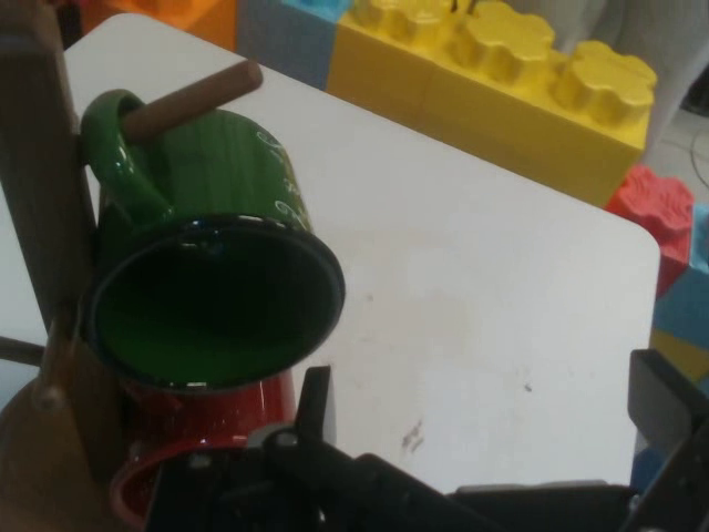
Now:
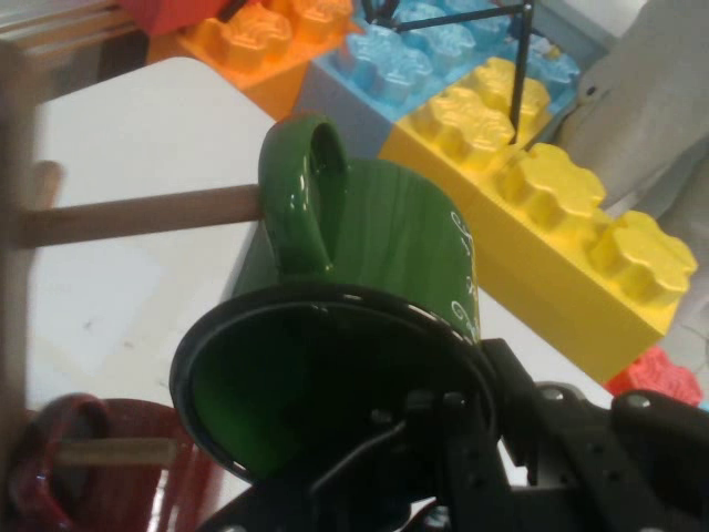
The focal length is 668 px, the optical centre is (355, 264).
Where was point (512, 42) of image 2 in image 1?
out of view
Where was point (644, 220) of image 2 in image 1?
[596, 47]
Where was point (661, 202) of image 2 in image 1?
[612, 26]
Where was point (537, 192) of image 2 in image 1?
[490, 49]
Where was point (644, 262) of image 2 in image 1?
[606, 86]
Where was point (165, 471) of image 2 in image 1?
hidden
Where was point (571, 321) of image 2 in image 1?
[553, 164]
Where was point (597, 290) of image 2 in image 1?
[570, 127]
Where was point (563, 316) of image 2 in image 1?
[545, 161]
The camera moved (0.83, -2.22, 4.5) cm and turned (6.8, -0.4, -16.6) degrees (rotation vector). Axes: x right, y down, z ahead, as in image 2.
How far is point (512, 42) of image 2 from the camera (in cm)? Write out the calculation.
In image 1: out of view, so can't triangulate
Depth ~ 128.4 cm
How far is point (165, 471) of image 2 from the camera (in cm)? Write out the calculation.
In image 1: hidden, so can't triangulate
Depth ~ 30.6 cm
